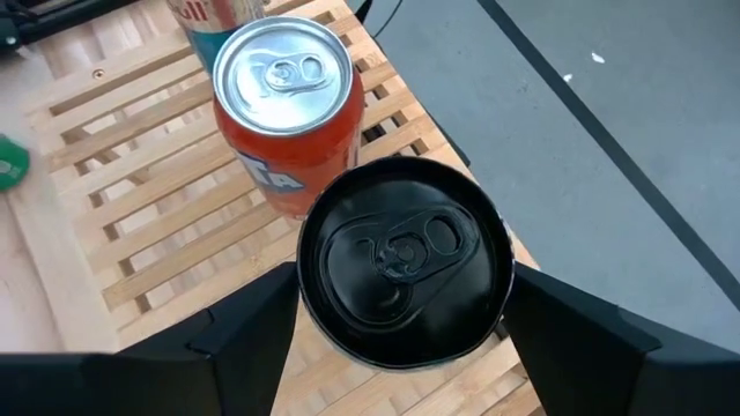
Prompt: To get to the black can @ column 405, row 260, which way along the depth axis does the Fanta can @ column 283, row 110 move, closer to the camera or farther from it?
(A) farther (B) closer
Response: B

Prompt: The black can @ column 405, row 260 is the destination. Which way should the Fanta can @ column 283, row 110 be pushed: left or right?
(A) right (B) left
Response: A

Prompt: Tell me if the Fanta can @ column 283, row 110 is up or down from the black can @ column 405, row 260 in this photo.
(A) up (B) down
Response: A

